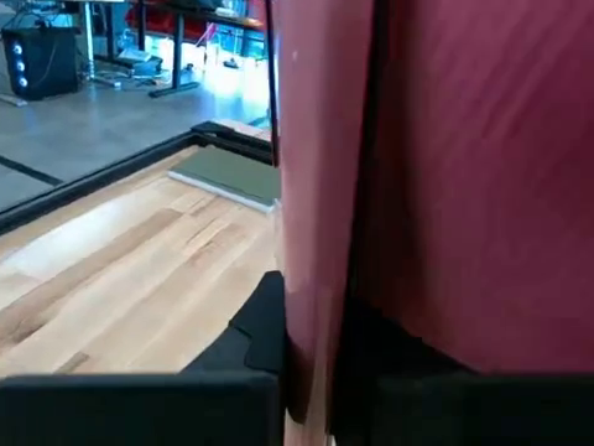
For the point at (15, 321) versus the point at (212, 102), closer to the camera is the point at (15, 321).
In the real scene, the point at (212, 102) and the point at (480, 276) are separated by 421 centimetres, point to point.
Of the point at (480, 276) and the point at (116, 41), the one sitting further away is the point at (116, 41).
